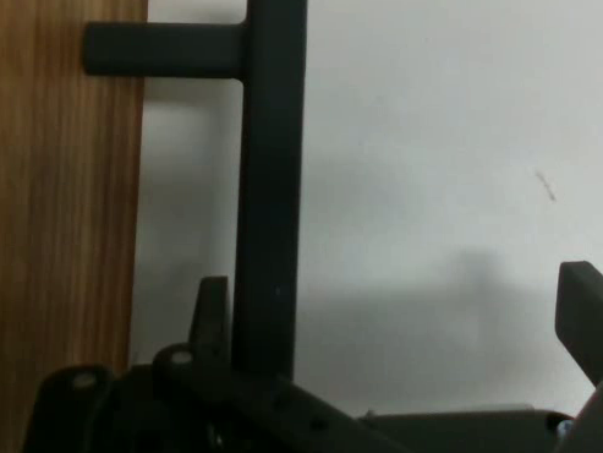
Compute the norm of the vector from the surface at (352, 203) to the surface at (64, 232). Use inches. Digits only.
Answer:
3.6
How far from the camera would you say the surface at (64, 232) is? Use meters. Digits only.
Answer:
0.182
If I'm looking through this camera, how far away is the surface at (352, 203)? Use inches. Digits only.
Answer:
9.1
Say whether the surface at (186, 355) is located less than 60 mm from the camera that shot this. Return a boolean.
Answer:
false
